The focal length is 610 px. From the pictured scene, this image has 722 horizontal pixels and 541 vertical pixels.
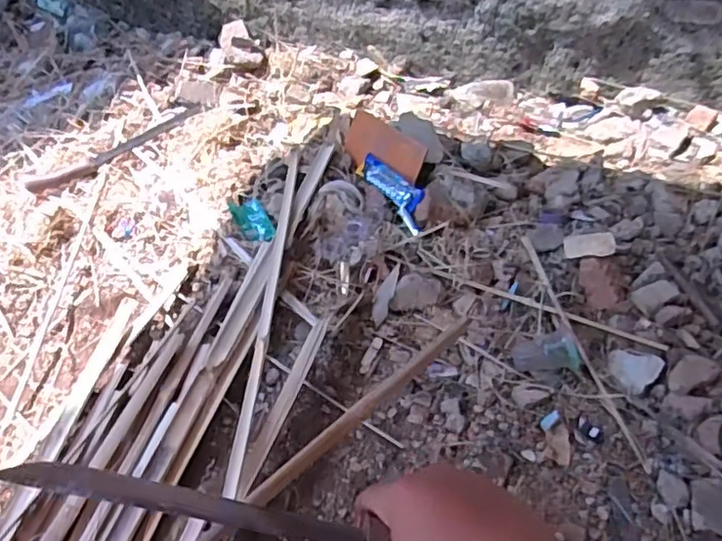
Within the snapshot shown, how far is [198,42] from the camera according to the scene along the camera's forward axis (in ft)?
5.238

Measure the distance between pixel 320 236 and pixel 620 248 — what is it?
1.698ft

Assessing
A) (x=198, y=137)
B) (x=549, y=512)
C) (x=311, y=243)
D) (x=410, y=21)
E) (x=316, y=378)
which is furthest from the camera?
(x=410, y=21)

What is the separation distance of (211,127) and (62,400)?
62.8cm

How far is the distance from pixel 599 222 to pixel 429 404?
1.587 ft

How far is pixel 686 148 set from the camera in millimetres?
1264

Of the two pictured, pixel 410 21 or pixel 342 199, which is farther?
pixel 410 21

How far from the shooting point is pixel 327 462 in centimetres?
86.4

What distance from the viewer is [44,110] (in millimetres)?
1419

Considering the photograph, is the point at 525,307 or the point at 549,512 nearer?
the point at 549,512

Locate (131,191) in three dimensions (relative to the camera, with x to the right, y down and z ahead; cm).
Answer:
(-45.8, -15.7, 120.2)

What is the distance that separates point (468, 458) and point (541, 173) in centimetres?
62.6

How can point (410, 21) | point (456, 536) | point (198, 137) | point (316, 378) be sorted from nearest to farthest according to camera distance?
point (456, 536), point (316, 378), point (198, 137), point (410, 21)

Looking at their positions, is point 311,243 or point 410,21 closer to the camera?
point 311,243

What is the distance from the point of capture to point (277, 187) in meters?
1.166

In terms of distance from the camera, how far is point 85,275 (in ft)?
3.669

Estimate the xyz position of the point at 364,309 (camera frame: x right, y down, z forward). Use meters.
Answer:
(0.006, 0.065, 1.026)

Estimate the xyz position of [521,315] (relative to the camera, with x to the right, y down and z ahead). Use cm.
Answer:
(26.0, 7.4, 100.6)

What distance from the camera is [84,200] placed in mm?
1201

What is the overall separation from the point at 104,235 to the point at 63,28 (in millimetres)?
893

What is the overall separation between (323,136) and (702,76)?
0.789 m

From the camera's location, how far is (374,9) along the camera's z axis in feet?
4.746

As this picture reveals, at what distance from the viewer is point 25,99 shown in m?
1.495
